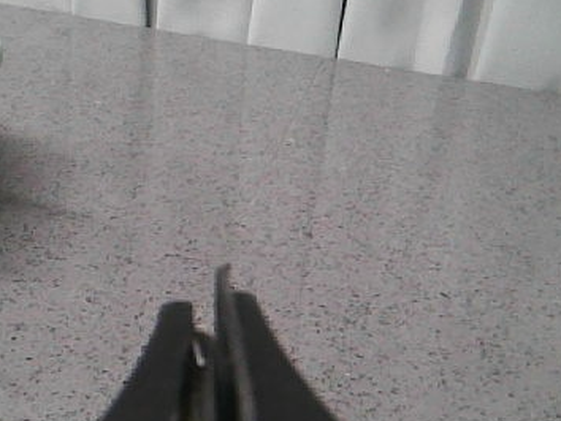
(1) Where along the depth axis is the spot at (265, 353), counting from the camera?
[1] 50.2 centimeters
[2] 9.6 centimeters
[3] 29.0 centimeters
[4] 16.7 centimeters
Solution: 2
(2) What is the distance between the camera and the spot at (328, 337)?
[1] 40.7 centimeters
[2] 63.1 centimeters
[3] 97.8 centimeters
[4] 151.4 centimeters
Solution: 1
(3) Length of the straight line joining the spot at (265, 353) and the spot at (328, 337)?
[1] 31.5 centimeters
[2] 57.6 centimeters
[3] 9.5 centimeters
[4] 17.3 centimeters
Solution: 1
